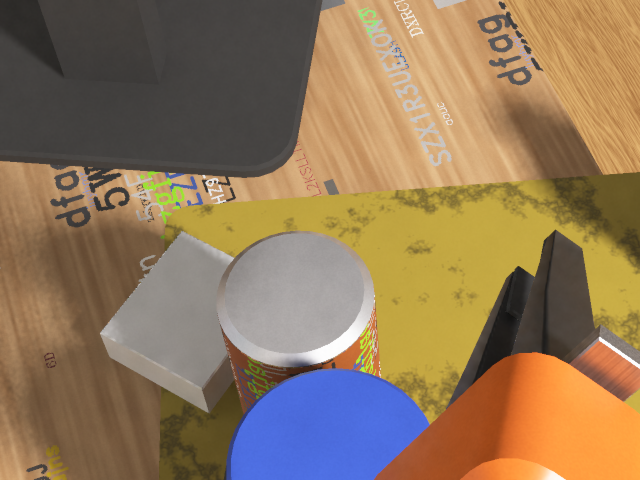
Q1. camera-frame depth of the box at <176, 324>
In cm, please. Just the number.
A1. 68.6

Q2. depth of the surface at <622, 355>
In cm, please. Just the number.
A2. 33.6

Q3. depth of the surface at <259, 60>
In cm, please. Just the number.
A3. 79.6

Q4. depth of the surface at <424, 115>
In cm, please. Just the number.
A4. 77.9

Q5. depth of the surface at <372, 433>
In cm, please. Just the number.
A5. 52.0

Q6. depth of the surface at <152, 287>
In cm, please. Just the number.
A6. 69.9

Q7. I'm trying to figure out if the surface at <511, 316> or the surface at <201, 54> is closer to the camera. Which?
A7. surface at <511, 316>

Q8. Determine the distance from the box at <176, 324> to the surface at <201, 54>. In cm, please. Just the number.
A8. 18.8

